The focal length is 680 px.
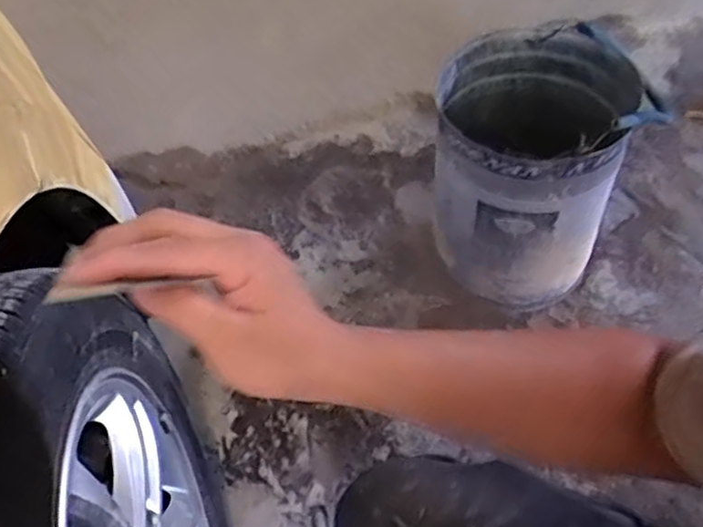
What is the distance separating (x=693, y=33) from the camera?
1.643 m

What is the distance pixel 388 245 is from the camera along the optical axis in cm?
119.5

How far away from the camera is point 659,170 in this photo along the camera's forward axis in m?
1.248

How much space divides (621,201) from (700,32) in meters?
0.745

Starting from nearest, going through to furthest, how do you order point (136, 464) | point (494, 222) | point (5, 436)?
point (5, 436), point (136, 464), point (494, 222)

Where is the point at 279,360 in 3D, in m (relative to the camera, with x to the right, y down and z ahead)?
(-0.039, 0.052, 0.365)

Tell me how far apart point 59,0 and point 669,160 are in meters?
1.621

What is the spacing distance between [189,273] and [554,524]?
0.450 metres

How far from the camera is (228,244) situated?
365 mm

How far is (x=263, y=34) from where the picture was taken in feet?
5.524

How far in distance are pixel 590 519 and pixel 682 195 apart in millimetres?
796

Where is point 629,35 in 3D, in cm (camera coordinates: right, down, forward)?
(65.3, -53.6, 158.7)

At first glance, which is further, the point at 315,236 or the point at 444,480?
the point at 315,236

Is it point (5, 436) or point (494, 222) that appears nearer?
point (5, 436)

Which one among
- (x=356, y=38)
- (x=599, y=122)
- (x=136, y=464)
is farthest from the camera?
(x=356, y=38)

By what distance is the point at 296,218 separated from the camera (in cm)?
124.4

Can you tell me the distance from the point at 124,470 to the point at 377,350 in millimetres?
368

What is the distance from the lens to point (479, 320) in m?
1.127

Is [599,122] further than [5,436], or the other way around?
[599,122]

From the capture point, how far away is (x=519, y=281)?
3.572ft

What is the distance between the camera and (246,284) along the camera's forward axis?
358mm

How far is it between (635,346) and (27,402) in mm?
413

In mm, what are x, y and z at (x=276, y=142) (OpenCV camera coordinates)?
(-150, -243, 1366)
